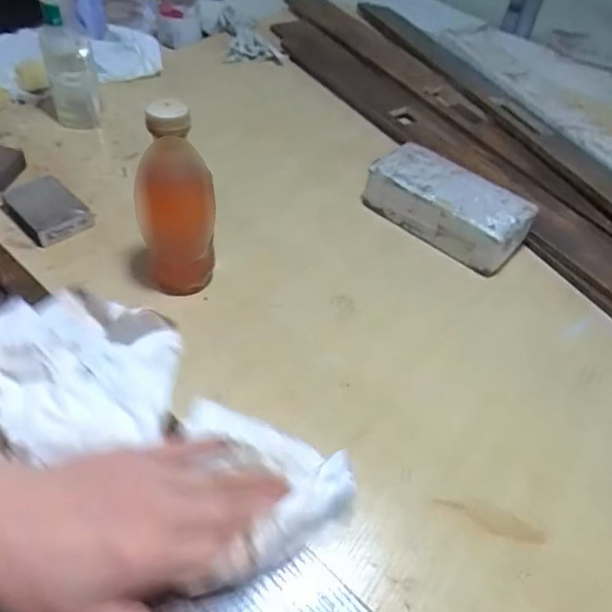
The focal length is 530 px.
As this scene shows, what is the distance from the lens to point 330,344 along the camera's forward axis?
57.6 cm

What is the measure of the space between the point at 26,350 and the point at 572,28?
1356 millimetres

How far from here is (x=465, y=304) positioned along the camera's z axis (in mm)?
623

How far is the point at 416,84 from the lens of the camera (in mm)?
937

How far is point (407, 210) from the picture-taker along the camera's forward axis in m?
0.69

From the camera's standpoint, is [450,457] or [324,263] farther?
[324,263]

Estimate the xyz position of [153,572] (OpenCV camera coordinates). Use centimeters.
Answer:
(-7.5, 13.1, 26.2)

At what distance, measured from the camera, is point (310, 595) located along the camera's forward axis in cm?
28.4

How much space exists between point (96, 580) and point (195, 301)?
1.244ft

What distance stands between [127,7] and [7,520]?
113.0 centimetres

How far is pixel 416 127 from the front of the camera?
0.86 metres

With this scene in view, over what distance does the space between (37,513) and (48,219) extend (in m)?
0.46

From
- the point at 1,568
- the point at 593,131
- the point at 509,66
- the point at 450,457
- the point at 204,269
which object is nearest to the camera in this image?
the point at 1,568

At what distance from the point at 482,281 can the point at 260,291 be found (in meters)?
0.28

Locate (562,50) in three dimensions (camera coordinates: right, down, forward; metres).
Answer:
(0.546, -0.543, 1.134)

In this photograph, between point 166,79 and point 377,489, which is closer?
point 377,489

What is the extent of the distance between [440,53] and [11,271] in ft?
3.08

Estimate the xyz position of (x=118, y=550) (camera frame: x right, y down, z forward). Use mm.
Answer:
(-90, 118, 256)

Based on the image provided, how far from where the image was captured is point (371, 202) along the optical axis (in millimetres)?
717

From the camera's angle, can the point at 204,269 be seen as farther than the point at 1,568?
Yes

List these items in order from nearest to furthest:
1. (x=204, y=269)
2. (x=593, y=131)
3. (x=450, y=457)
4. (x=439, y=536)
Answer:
(x=439, y=536)
(x=450, y=457)
(x=204, y=269)
(x=593, y=131)

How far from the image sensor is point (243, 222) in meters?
0.66

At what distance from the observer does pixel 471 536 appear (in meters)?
0.45
